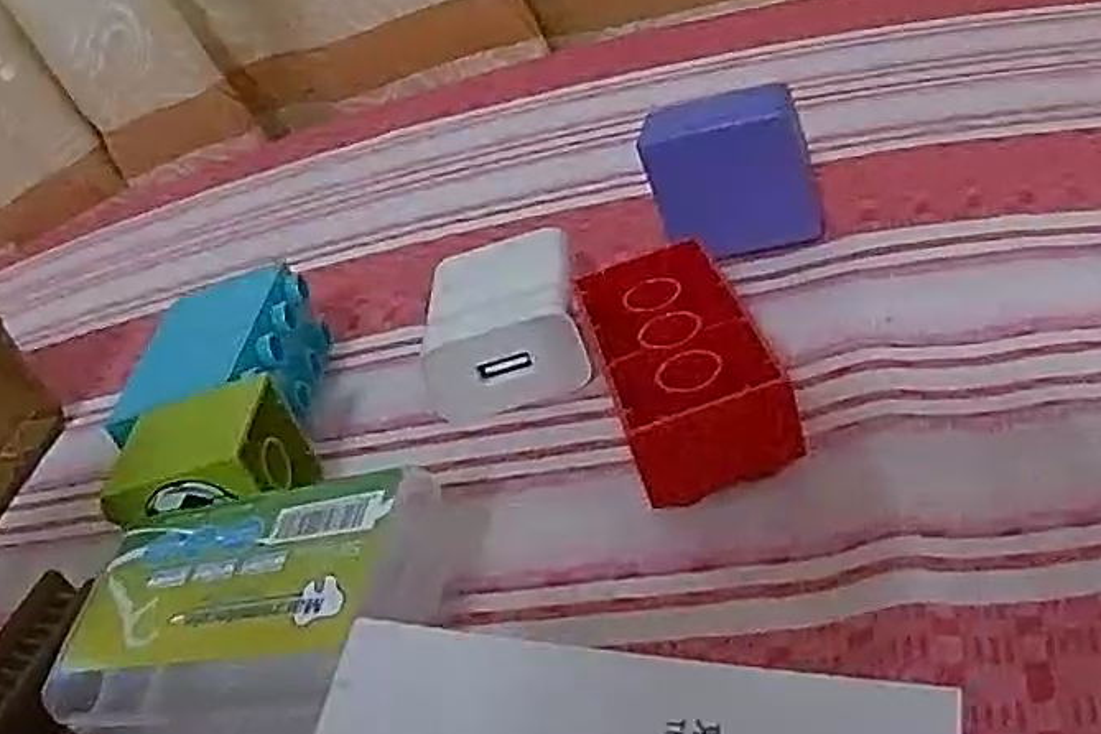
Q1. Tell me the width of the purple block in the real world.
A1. approximately 1.5 in

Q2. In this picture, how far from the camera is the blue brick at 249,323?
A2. approximately 9.7 in

